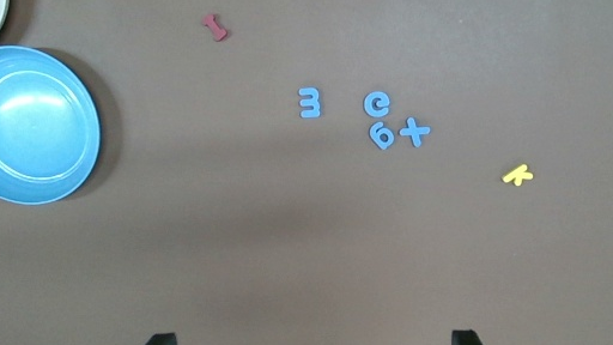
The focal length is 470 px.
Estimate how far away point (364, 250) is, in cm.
62.5
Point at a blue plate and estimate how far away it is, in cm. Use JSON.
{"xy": [29, 114], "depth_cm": 56.8}
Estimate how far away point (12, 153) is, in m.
0.578
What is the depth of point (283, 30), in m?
0.568
